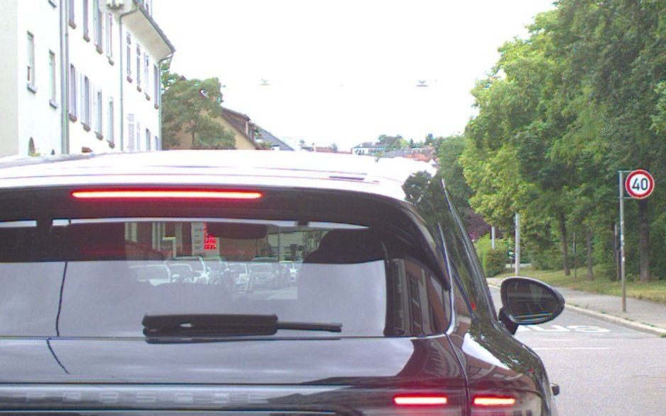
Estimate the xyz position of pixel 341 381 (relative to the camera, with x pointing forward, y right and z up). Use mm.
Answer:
(5400, 19, -384)

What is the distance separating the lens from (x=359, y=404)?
17.5ft

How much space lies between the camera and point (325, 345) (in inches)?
213

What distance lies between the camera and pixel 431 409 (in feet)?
17.8

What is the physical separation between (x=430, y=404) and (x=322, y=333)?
11.6 inches

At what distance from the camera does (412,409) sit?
5402mm

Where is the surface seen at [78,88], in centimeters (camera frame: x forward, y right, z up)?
(7649, -799, 374)

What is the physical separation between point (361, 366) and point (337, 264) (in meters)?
0.43

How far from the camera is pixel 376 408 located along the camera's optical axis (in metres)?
5.41

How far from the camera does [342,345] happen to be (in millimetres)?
5390

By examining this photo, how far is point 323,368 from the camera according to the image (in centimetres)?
539

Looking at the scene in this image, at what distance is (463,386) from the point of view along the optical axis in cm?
543

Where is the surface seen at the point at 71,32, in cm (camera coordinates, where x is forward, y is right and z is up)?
(7478, -801, 533)

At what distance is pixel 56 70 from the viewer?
72005mm
